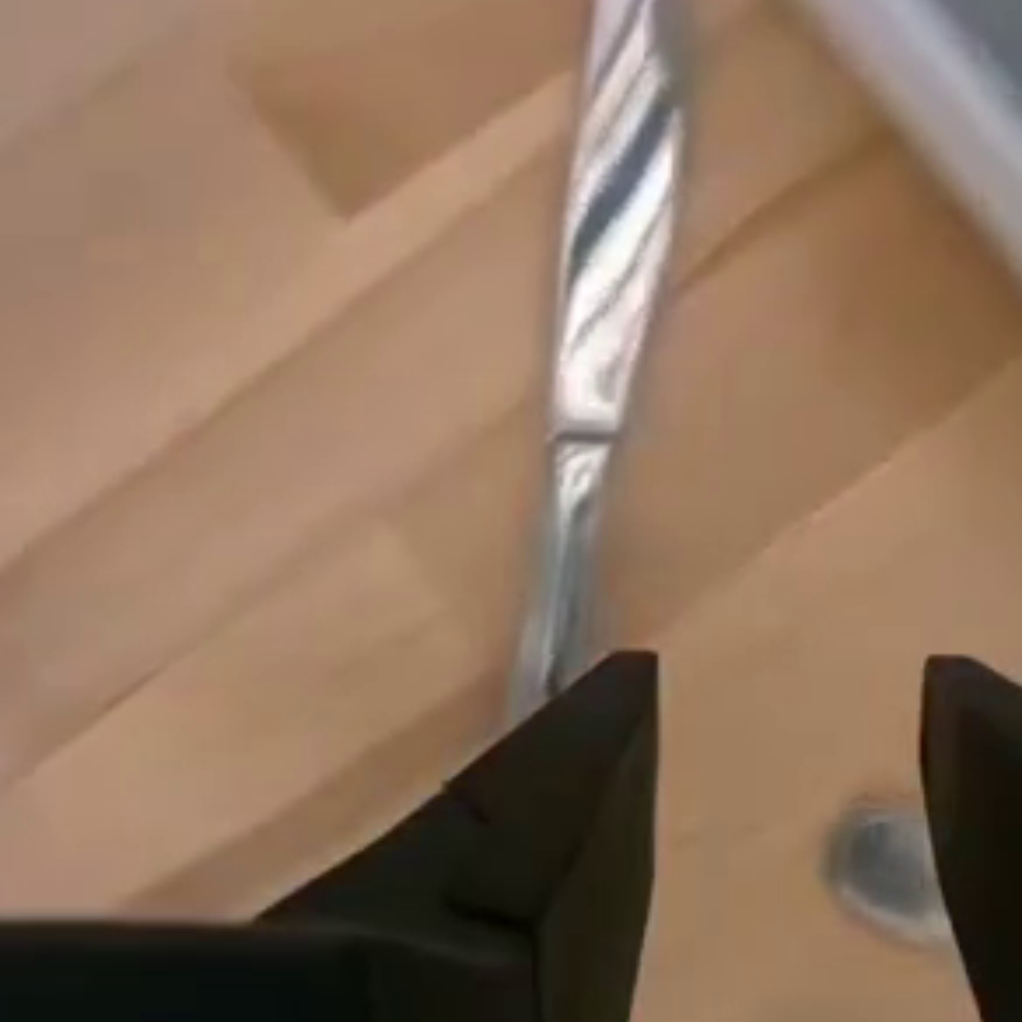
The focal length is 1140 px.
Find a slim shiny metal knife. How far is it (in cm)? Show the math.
Pixel: (624, 180)
Edges: (556, 296), (657, 309)
Size in pixels = √((657 - 556)² + (309 - 296)²) = 102 px
Physical size ≈ 1.8 cm
Distance = focal length · physical size / size in pixels = 1140 · 1.8 / 102 = 20.1 cm
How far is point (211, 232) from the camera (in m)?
0.203
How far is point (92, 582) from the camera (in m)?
0.197
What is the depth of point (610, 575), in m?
0.204
